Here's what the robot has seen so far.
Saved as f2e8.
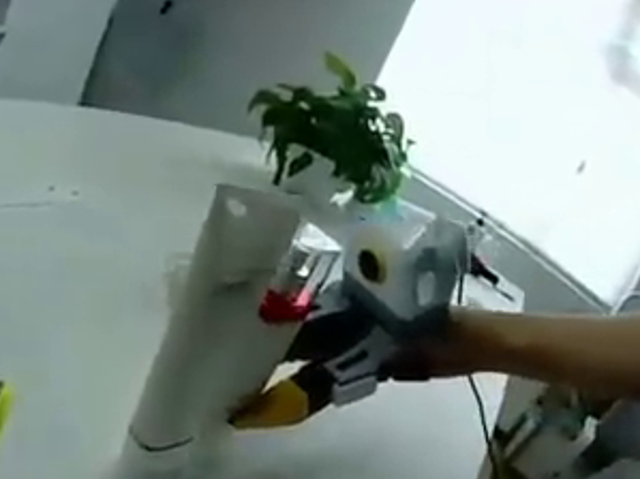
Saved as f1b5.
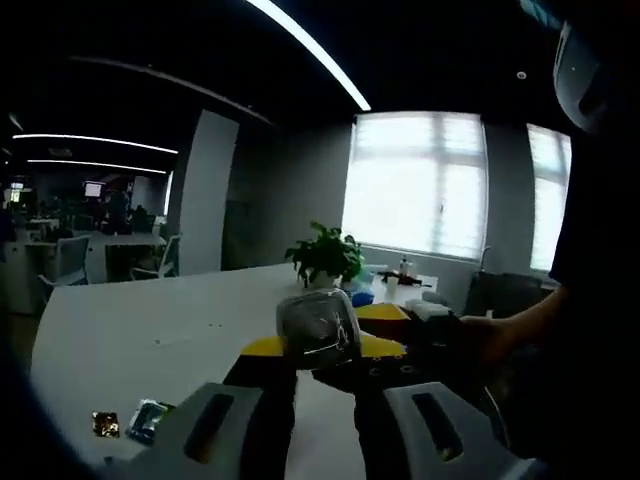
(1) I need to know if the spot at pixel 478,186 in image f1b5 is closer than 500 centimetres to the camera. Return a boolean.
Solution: True
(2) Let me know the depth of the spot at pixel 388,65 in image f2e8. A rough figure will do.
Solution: 250 centimetres
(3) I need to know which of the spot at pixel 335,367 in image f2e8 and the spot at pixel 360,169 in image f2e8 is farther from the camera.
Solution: The spot at pixel 360,169 in image f2e8
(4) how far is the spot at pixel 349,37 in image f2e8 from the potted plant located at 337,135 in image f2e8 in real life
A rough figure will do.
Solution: 187 centimetres
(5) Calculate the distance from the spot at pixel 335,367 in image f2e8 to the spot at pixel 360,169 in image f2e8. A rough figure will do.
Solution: 77 centimetres
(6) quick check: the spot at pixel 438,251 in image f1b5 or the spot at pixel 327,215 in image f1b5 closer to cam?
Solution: The spot at pixel 438,251 in image f1b5
